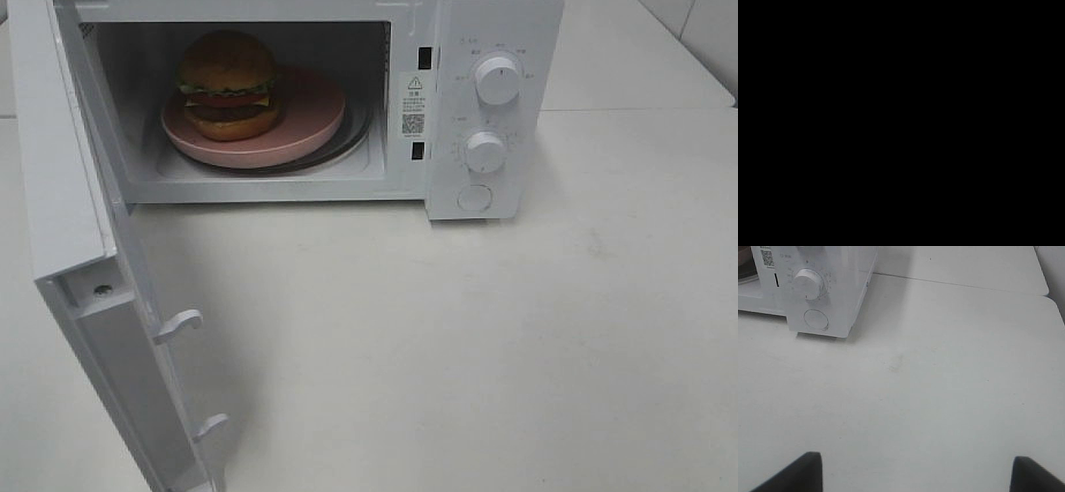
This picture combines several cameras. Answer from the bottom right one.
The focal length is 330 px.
The fingertips would draw level with the microwave seen at (822, 285) after a forward move of 373 millimeters.
The TCP, moving up or down in the tool frame to center on the microwave seen at (822, 285), needs to go 47 millimeters up.
